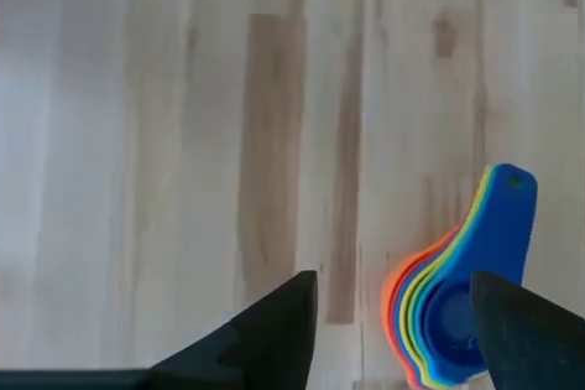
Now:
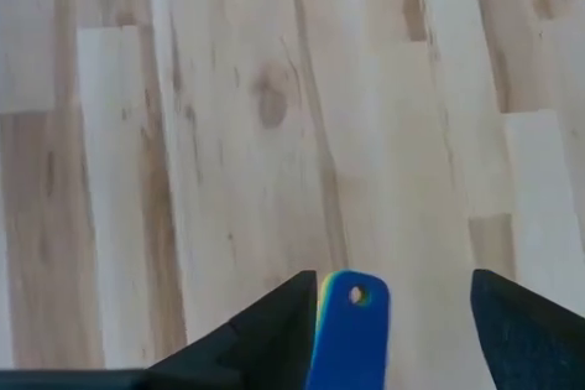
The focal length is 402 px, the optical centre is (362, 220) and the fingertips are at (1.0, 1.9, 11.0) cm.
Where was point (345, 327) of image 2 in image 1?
[503, 202]
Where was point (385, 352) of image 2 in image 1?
[529, 227]
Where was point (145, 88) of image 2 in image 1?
[353, 11]
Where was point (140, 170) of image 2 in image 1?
[342, 75]
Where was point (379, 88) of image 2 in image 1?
[532, 41]
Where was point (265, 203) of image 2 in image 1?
[430, 117]
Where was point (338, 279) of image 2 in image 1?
[499, 169]
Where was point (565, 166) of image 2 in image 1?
out of view
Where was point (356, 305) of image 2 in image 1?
[513, 188]
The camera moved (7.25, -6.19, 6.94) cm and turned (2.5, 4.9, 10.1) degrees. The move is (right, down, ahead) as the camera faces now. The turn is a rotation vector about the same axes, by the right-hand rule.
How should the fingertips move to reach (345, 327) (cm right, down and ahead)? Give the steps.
Same point in image 1: (503, 202)
Lens distortion: small
With the camera's turn undone = (503, 202) rotated by (-2.5, -4.9, -10.1) degrees = (462, 199)
Parallax in y = 199 − 327 = -128 px
Pixels from centre = 199 − 220 = -21 px
Depth = (focal length × move down − pixels from centre × move ahead) ÷ parallax = (402 × (-6.19) − (-21) × 6.94) ÷ (-128) = (-2488.38 − (-145.74)) ÷ (-128) = -2342.64 ÷ (-128) = 18.3 cm
Right of the camera = (x − centre x) × depth ÷ focal length = (345 − 362) × 18.3 ÷ 402 = -0.8 cm
Down from the camera = (y − centre y) × depth ÷ focal length = (327 − 220) × 18.3 ÷ 402 = 4.9 cm
From the fingertips = (right, down, depth) − fingertips = (-0.8, 4.9, 18.3) − (1.0, 1.9, 11.0) = (-1.8, 3.0, 7.3) cm
Is that point where the fingertips would close? no
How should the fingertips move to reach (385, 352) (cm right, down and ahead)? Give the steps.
Same point in image 1: (529, 227)
Lens distortion: small
With the camera's turn undone = (529, 227) rotated by (-2.5, -4.9, -10.1) degrees = (490, 218)
Parallax in y = 218 − 352 = -134 px
Pixels from centre = 218 − 220 = -2 px
Depth = (focal length × move down − pixels from centre × move ahead) ÷ parallax = (402 × (-6.19) − (-2) × 6.94) ÷ (-134) = (-2488.38 − (-13.88)) ÷ (-134) = -2474.5 ÷ (-134) = 18.5 cm
Right of the camera = (x − centre x) × depth ÷ focal length = (385 − 362) × 18.5 ÷ 402 = 1.1 cm
Down from the camera = (y − centre y) × depth ÷ focal length = (352 − 220) × 18.5 ÷ 402 = 6.1 cm
From the fingertips = (right, down, depth) − fingertips = (1.1, 6.1, 18.5) − (1.0, 1.9, 11.0) = (0.1, 4.2, 7.5) cm
Is that point where the fingertips would close? no
